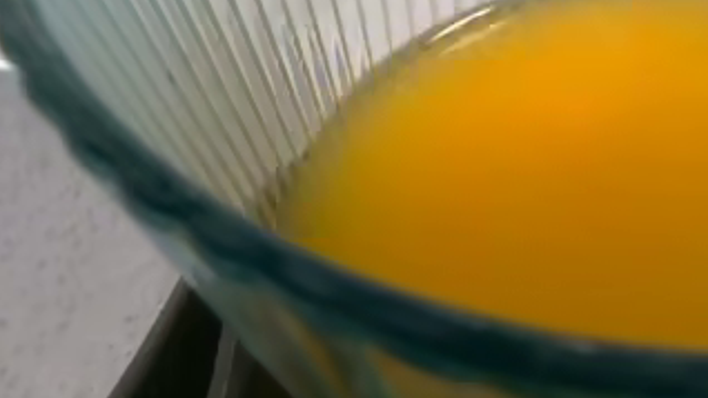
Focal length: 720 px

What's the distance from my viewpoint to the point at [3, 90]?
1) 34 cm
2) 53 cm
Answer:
2)
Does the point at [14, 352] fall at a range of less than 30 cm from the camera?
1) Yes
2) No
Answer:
2)
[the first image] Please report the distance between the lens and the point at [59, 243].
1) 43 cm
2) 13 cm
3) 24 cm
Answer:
1)
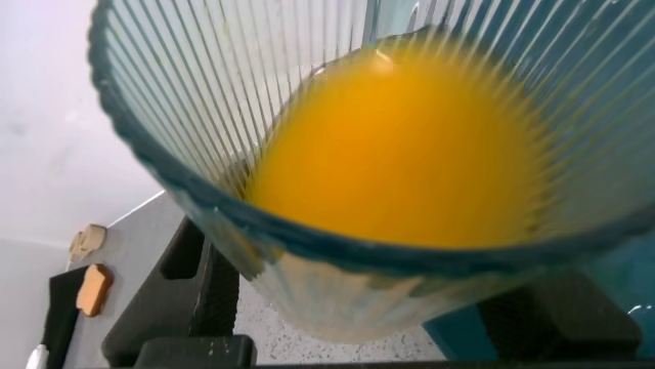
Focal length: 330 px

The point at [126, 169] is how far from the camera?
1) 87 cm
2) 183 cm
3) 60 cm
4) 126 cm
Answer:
3)
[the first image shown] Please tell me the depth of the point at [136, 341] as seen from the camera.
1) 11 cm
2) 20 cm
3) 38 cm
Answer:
3)
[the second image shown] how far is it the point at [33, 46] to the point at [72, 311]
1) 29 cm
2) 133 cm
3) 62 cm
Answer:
3)
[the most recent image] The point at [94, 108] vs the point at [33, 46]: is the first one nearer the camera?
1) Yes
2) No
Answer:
2)
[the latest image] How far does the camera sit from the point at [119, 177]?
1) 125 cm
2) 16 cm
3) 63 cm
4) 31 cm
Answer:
3)
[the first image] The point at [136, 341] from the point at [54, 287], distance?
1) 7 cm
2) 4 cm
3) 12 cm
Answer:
1)
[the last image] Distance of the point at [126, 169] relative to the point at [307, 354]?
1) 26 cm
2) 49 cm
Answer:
2)
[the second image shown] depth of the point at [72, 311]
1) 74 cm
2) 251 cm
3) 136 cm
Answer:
1)
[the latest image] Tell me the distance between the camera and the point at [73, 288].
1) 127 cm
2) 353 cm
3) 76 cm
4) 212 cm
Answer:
3)
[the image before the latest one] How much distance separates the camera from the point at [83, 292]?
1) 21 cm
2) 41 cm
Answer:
2)
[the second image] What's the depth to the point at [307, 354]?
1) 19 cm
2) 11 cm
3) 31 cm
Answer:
3)
